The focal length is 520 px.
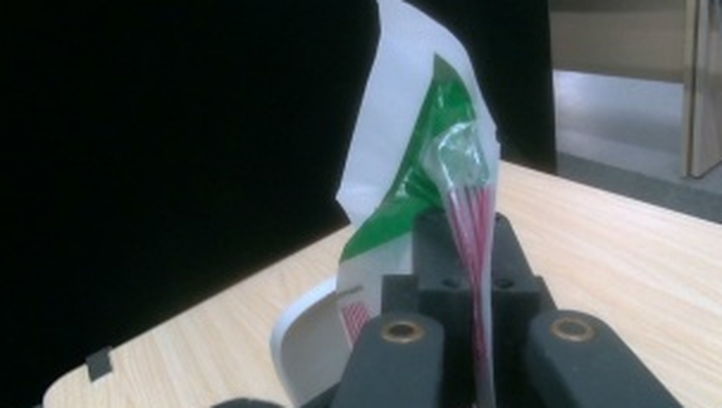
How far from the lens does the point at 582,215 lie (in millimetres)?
538

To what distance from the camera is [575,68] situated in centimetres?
179.1

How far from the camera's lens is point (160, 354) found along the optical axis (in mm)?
527

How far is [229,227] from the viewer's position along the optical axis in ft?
4.14

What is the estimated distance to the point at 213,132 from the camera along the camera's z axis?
1185 millimetres

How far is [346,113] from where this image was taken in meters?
1.29

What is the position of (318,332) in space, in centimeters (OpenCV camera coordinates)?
(-1.9, 5.9, 23.8)

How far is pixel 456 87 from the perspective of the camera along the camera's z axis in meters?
0.10

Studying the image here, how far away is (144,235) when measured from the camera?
3.897 feet

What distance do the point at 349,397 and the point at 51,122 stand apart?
3.883ft

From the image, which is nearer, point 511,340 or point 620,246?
point 511,340

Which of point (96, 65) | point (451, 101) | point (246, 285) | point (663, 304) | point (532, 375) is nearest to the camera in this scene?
point (532, 375)

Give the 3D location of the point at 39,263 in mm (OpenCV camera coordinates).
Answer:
(-658, 123, 1120)

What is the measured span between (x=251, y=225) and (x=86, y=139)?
38.8cm

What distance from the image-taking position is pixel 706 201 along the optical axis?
4.810 feet

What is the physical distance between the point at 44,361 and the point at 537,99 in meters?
1.34

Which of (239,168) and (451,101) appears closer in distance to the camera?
(451,101)

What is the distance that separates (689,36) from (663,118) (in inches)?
26.29

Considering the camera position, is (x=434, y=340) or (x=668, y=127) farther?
(x=668, y=127)

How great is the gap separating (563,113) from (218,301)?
2101 millimetres

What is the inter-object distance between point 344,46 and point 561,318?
4.063 feet

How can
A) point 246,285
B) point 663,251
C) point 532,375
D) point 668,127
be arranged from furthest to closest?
1. point 668,127
2. point 246,285
3. point 663,251
4. point 532,375

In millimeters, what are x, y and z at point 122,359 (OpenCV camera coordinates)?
(-236, 155, 536)
